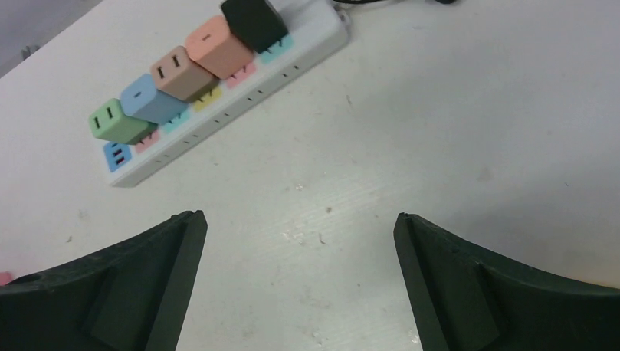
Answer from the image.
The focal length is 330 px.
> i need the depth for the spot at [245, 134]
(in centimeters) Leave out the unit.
34.2
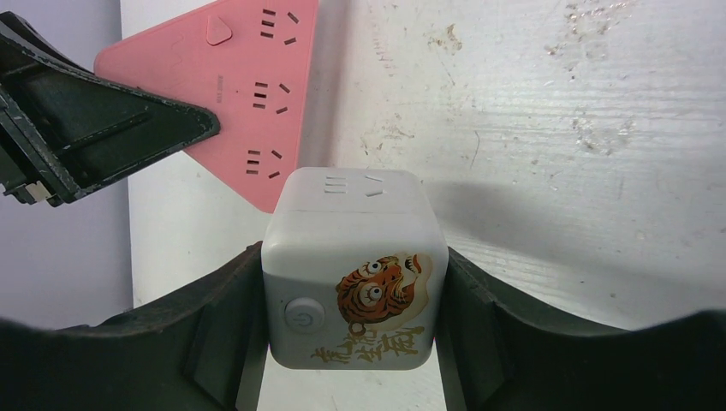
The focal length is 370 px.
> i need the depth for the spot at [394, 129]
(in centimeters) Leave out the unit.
23.3
